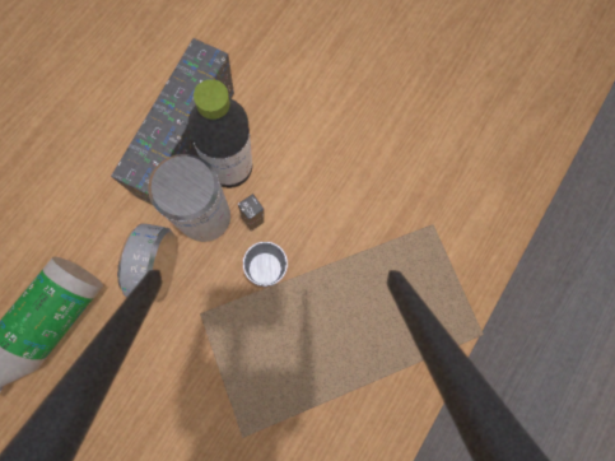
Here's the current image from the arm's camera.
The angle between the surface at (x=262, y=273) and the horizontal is 0°.
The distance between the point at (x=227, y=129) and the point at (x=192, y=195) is 0.070 m.
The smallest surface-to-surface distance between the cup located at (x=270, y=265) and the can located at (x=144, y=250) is 0.087 m.
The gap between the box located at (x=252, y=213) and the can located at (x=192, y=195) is 0.014 m.
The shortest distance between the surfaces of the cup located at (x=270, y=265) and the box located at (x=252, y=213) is 0.027 m.
